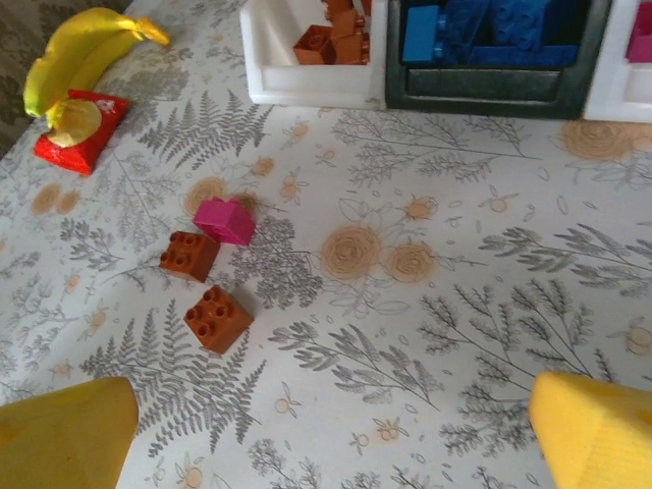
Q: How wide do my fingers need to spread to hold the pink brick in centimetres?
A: Approximately 4.3 cm
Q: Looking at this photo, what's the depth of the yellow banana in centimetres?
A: Approximately 46.6 cm
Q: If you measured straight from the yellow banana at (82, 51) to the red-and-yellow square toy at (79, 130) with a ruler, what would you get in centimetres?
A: Approximately 12.5 cm
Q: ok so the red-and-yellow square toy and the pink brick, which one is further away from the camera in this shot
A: The red-and-yellow square toy
